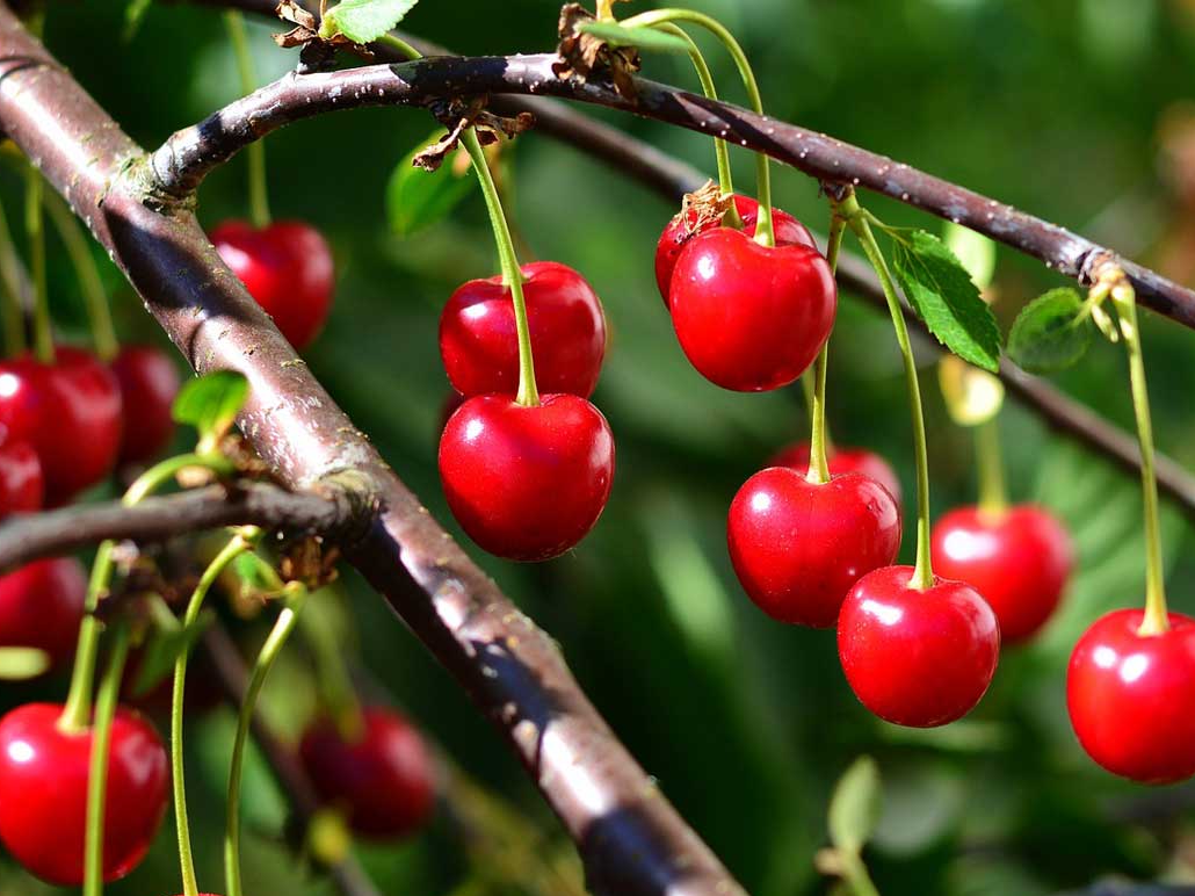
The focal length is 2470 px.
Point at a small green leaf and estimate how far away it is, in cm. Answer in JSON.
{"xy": [947, 298], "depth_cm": 29.1}
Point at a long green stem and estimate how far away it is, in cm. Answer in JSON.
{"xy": [915, 405], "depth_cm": 29.5}
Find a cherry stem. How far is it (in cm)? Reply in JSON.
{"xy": [237, 775], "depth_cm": 29.6}
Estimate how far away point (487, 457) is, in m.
0.29
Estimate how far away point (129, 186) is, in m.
0.30
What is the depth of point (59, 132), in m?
0.31
